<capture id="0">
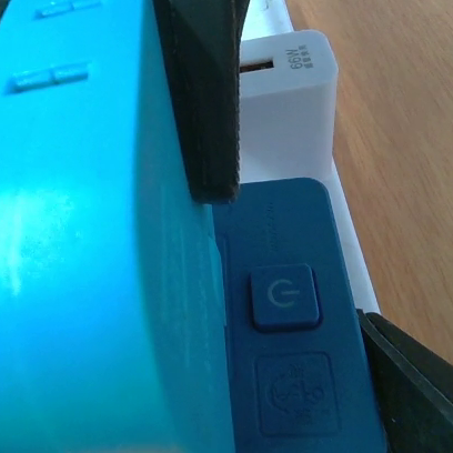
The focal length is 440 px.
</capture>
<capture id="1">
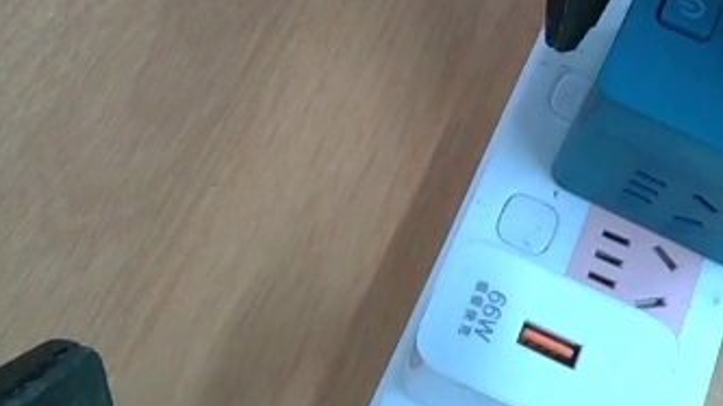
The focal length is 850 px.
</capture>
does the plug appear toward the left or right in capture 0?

left

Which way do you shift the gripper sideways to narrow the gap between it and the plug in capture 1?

right

